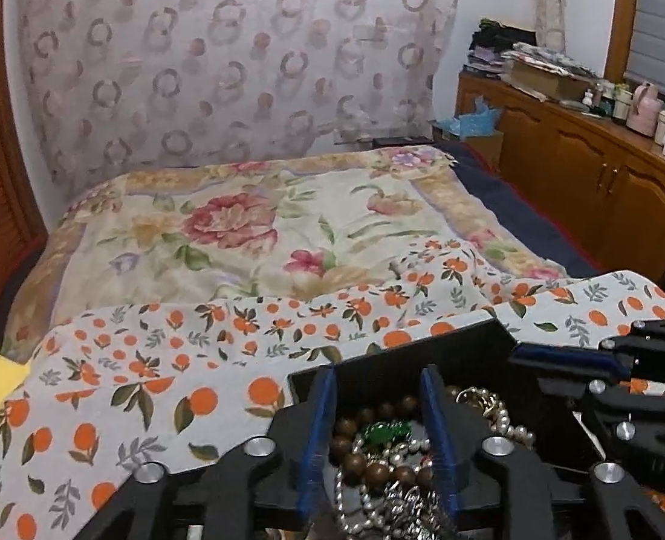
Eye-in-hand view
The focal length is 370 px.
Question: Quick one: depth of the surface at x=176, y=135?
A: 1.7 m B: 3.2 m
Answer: A

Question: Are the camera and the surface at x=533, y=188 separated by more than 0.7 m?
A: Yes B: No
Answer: A

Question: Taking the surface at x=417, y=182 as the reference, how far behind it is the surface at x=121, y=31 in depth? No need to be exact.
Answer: 0.2 m.

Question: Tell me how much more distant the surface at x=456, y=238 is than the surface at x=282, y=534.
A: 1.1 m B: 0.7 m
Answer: B

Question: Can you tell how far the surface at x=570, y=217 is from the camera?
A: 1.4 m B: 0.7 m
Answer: A

